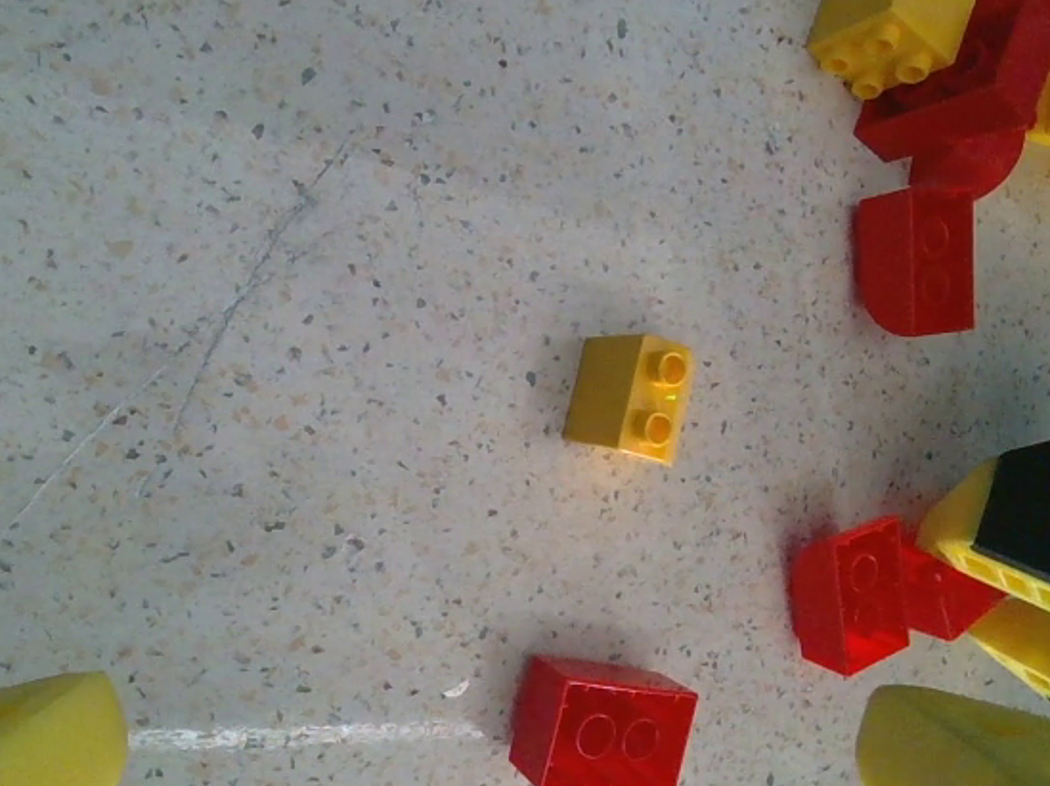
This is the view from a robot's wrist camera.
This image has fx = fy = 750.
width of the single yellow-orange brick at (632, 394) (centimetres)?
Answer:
Around 3.2 cm across.
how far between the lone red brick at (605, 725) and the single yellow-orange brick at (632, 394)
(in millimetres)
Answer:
About 93 mm.
